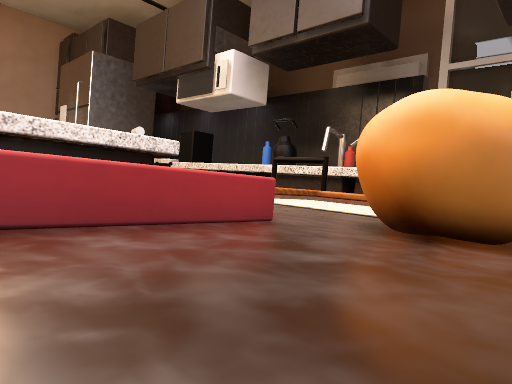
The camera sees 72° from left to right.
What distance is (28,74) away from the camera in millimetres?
5186

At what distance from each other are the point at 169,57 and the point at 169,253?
369.0 cm

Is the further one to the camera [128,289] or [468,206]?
[468,206]

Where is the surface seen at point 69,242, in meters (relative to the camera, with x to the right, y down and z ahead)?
(-0.116, 0.031, 0.219)

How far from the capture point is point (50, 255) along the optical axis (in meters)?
0.18

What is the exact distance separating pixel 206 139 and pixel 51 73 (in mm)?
3531

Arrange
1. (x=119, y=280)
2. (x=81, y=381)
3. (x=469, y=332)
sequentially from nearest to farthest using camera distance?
(x=81, y=381) < (x=469, y=332) < (x=119, y=280)

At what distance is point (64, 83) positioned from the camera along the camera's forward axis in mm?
4911

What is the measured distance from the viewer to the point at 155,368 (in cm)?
8.4

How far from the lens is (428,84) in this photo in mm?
3155

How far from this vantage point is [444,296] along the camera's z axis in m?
0.17

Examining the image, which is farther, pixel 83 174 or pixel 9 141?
pixel 9 141

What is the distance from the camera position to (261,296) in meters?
0.14

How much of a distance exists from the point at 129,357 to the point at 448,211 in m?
0.35

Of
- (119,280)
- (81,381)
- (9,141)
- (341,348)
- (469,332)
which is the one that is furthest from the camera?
(9,141)

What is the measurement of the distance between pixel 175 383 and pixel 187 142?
3439 mm

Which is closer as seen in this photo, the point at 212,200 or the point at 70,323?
the point at 70,323

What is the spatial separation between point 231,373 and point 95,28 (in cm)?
532.5

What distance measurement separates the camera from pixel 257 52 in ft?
9.49

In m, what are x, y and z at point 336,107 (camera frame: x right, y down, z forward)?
(0.837, -0.879, 3.650)

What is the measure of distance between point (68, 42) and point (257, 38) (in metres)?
3.82

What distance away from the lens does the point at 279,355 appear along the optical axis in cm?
9.5

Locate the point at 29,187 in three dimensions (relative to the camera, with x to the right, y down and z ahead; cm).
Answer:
(-16.0, -0.3, 24.8)
